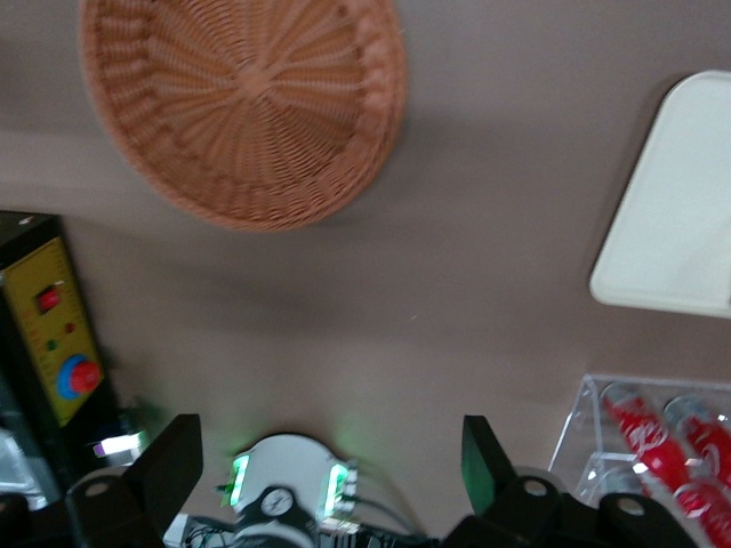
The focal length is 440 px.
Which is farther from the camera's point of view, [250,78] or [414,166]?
[414,166]

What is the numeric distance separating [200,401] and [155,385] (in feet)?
0.233

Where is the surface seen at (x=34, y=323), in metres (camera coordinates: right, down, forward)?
(-0.382, 0.050, 0.503)

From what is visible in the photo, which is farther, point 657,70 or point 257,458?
point 257,458

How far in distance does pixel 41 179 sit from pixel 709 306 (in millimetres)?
831

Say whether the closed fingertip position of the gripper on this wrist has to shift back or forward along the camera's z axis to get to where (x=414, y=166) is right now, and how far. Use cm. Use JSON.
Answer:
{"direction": "forward", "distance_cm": 32.4}

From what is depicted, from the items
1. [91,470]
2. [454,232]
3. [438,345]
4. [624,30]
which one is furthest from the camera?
[91,470]

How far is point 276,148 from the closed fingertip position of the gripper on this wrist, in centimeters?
37.5

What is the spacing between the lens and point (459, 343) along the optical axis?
0.608m

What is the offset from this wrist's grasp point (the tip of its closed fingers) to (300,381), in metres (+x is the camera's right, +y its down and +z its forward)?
(-0.089, 0.099, 0.496)

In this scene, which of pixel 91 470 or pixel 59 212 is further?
pixel 91 470

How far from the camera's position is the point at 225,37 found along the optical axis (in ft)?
1.397

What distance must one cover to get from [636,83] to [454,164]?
7.53 inches

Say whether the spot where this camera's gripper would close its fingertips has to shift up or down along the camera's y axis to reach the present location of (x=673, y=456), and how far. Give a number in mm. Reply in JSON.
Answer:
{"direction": "down", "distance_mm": 156}

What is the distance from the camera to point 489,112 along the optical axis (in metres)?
0.456

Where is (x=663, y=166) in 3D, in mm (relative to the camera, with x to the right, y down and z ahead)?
(316, -122, 472)

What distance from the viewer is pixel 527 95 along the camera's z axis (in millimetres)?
446

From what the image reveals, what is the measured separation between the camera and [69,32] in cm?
44.0

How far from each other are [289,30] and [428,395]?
0.503 m

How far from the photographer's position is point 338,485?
0.741 m

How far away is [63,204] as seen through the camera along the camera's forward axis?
1.748 ft

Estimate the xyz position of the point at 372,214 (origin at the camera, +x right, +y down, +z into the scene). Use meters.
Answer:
(0.005, -0.077, 0.520)

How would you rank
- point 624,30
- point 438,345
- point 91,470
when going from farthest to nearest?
point 91,470, point 438,345, point 624,30

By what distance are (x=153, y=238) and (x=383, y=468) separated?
20.23 inches

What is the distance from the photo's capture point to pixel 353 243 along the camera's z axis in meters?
0.540

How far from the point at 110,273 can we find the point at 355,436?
0.433 metres

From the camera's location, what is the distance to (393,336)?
608mm
